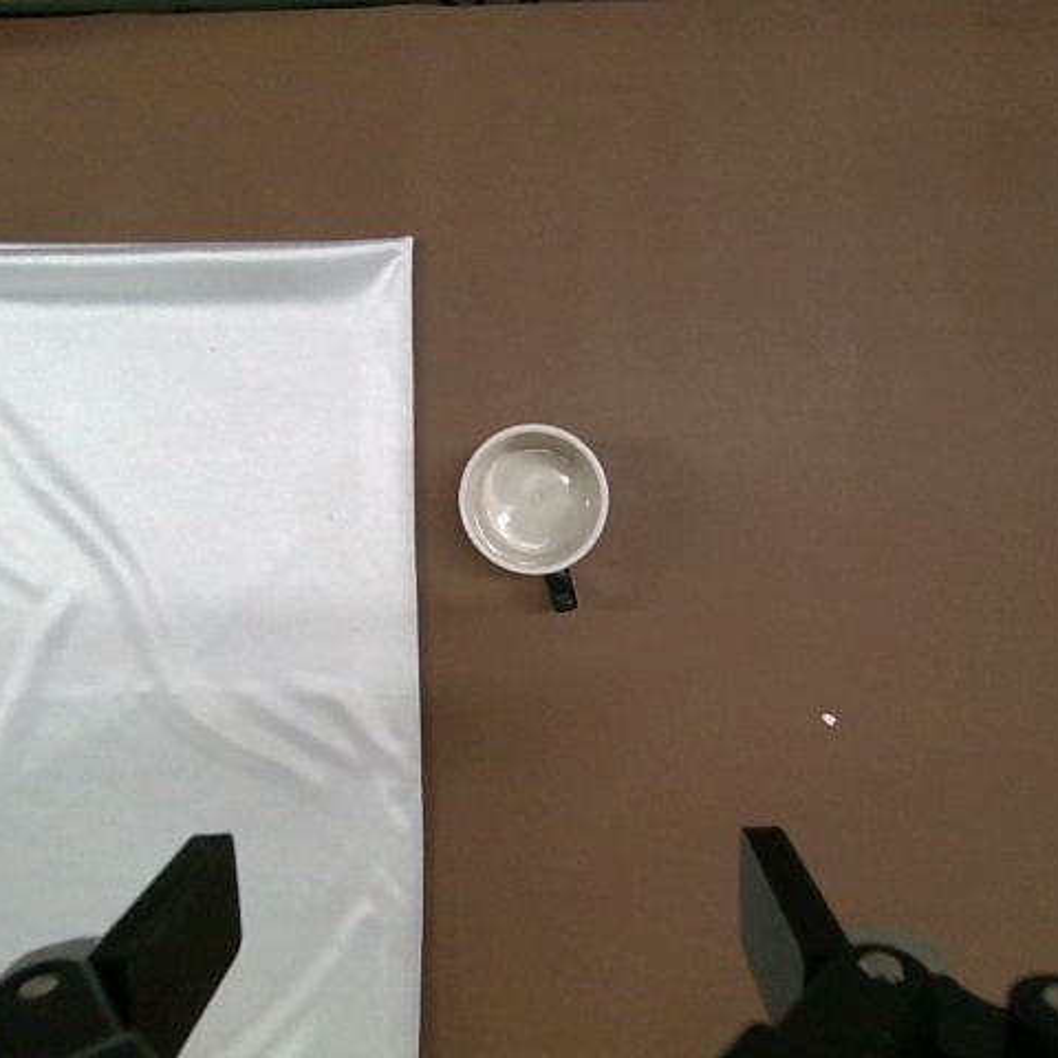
Q1. How far should the jaws open to grab the white mug (inches)?
A1. 4.0 in

Q2. Compute the depth of the white mug in camera coordinates. (in inches)
A2. 24.2 in

